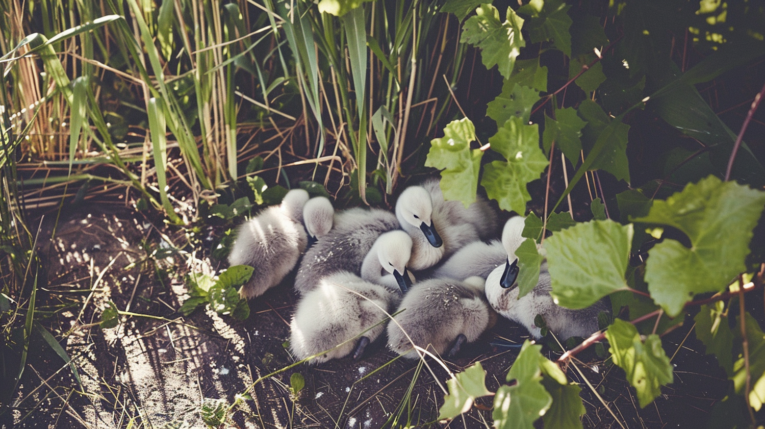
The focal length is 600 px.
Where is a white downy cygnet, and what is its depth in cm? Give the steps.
Pixel: (536, 296)
Edges: (503, 242), (587, 335)
Apparent span = √((587 - 503)² + (335 - 242)²) = 125 px
Real span ≈ 21.3 cm
Depth = focal length × real span / apparent span = 600 × 21.3 / 125 = 102.2 cm
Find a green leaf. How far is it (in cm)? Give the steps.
Pixel: (515, 165)
Edges: (505, 209), (523, 119)
Apparent span = √((523 - 505)² + (209 - 119)²) = 92 px
Real span ≈ 10.6 cm
Depth = focal length × real span / apparent span = 600 × 10.6 / 92 = 69.1 cm
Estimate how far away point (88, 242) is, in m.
1.197
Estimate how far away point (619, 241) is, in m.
0.601
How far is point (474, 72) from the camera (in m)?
1.171
